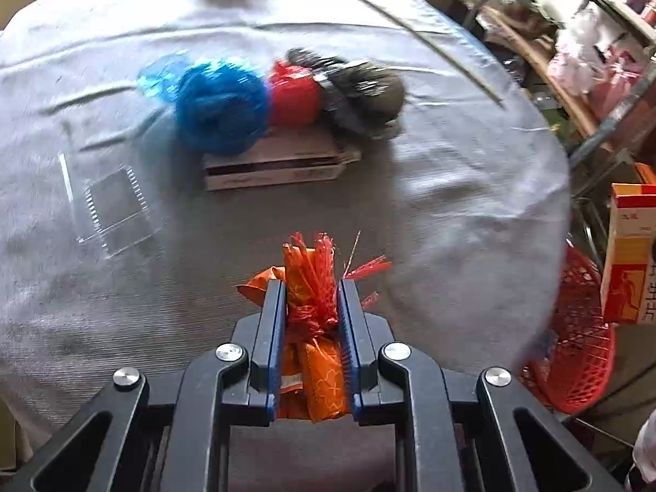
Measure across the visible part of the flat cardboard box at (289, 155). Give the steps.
Physical size ≈ 12.0 cm
Edge pixels: (203, 163), (356, 149)
Apparent size = √((356 − 203)² + (163 − 149)²) = 154 px
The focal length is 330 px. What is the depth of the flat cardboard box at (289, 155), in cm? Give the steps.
Depth = focal length × physical size ÷ apparent size = 330 × 12.0 ÷ 154 = 25.7 cm
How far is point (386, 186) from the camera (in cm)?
27.8
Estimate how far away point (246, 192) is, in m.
0.245
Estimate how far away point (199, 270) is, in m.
0.206
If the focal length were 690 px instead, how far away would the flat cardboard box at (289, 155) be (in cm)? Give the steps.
Depth = focal length × physical size ÷ apparent size = 690 × 12.0 ÷ 154 = 53.8 cm
